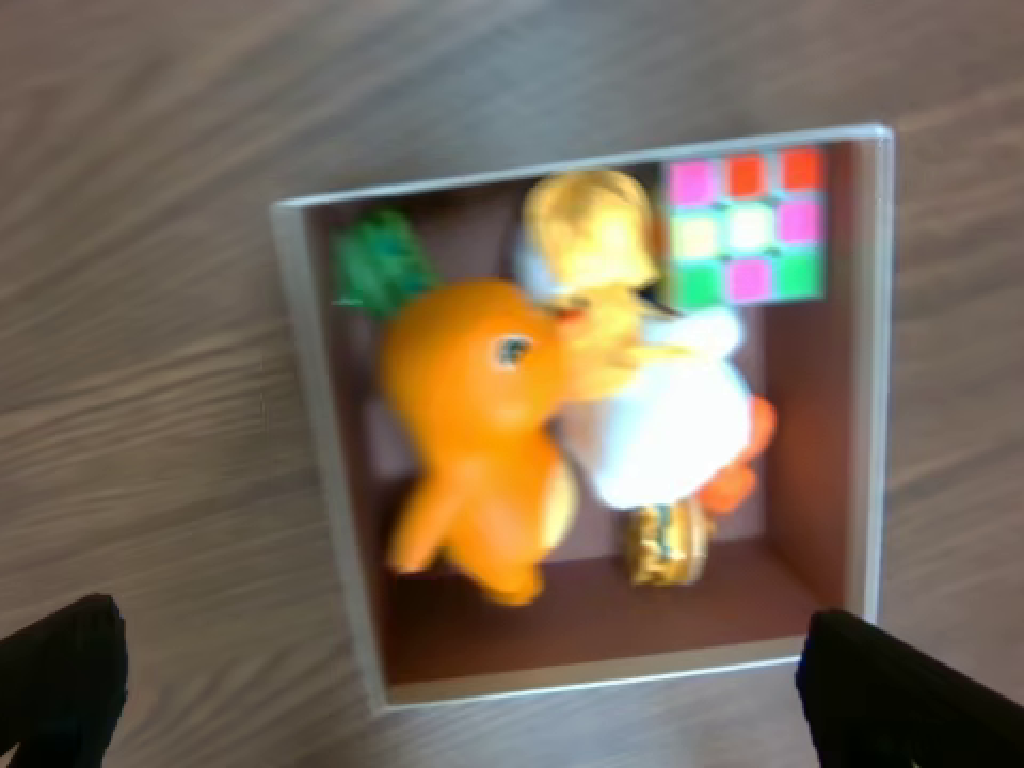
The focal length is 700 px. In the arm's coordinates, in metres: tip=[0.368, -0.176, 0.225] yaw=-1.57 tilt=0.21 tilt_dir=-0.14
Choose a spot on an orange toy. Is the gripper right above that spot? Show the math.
Orange toy: at (472, 361)
Going straight down, the gripper lands at: (452, 386)
Gap right in the picture ≈ 0.007 m
Gap up in the picture ≈ 0.009 m
Picture right, in the arm's axes = (cos(yaw), sin(yaw)) = (cos(-1.57), sin(-1.57)) = (0.001, -1.000)
Picture up, in the arm's axes = (-sin(yaw), cos(yaw)) = (1.000, 0.001)
Move = gap right · picture right + gap up · picture up = 0.007 · (0.001, -1.000) + 0.009 · (1.000, 0.001) = (0.009, -0.007) m
New position = tip + move = (0.368, -0.176) + (0.009, -0.007) = (0.377, -0.183) m
Length of the move = √(0.009² + (-0.007)²) = 0.011 m
Lined up (within 0.02 m)? 0.011 < 0.02, so yes
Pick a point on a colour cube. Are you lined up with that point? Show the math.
Colour cube: at (743, 199)
Going straight down, the gripper lands at: (452, 386)
Gap right in the picture ≈ 0.106 m
Gap up in the picture ≈ 0.062 m
Picture right, in the arm's axes = (cos(yaw), sin(yaw)) = (cos(-1.57), sin(-1.57)) = (0.001, -1.000)
Picture up, in the arm's axes = (-sin(yaw), cos(yaw)) = (1.000, 0.001)
Move = gap right · picture right + gap up · picture up = 0.106 · (0.001, -1.000) + 0.062 · (1.000, 0.001) = (0.062, -0.106) m
New position = tip + move = (0.368, -0.176) + (0.062, -0.106) = (0.430, -0.282) m
Length of the move = √(0.062² + (-0.106)²) = 0.123 m
Lined up (within 0.02 m)? 0.123 ≥ 0.02, so no
